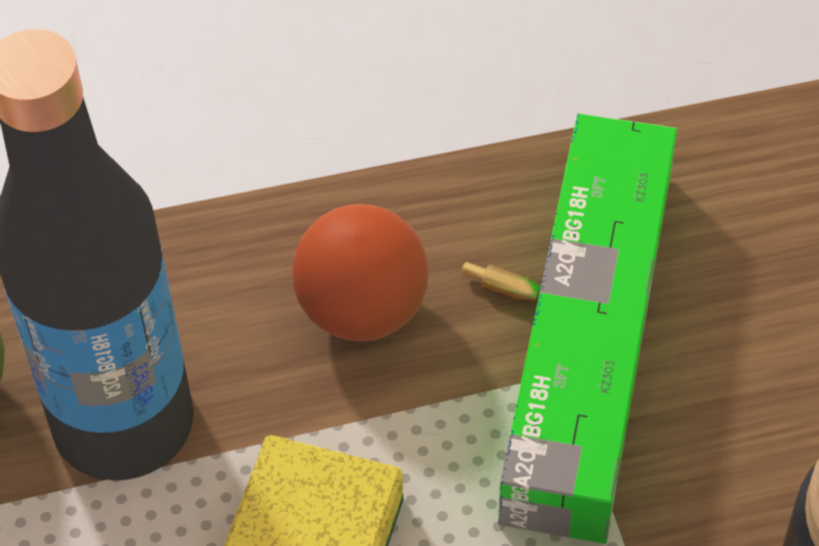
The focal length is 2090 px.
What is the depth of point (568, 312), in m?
0.859
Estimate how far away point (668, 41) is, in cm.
204.7
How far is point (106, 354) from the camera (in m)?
0.781
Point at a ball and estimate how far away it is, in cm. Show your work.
Pixel: (360, 272)
Edge pixels: (329, 211), (390, 333)
Size in the image = sqrt((390 - 329)**2 + (333 - 211)**2) = 136 px
Real size ~ 5.7 cm
Distance = focal length * real size / size in the image = 2090 * 5.7 / 136 = 87.6 cm
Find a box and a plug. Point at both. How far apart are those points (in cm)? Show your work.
Box: pixel (588, 331), depth ~ 85.3 cm
Plug: pixel (504, 282), depth ~ 90.0 cm
Offset across the image ~ 3.8 cm
Depth offset = 90.0 - 85.3 = 4.7 cm
Distance = sqrt(offset across the image**2 + depth offset**2) = sqrt(3.8**2 + 4.7**2) = 6.0 cm
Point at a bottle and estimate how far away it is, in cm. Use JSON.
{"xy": [85, 274], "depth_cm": 74.1}
